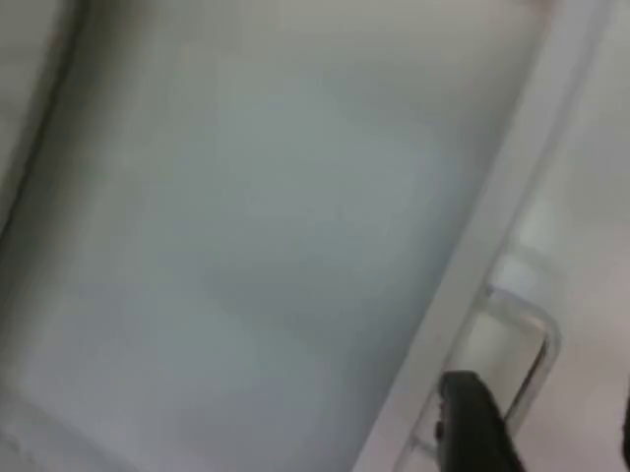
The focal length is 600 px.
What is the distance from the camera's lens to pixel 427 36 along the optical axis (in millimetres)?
260

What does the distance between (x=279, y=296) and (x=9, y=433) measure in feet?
0.515

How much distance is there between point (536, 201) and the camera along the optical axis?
0.239 metres

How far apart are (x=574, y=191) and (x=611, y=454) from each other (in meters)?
0.099

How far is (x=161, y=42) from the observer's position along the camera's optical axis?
0.306 m

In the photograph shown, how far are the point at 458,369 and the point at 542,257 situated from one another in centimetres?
5.6

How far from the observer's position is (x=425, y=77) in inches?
10.18

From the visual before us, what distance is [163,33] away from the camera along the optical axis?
1.001 feet

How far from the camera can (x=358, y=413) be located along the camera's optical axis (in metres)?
0.261

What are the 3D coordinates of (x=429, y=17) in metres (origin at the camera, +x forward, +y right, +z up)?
(0.259, 0.047, 0.098)

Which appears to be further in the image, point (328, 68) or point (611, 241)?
point (328, 68)

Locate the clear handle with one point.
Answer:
(525, 346)

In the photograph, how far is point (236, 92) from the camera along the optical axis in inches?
11.68

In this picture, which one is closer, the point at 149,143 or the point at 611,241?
the point at 611,241

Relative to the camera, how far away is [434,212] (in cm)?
25.3

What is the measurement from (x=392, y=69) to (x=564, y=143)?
0.260 feet

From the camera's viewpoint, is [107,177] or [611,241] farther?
[107,177]

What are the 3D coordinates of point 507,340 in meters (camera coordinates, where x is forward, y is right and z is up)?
(0.240, 0.075, -0.037)
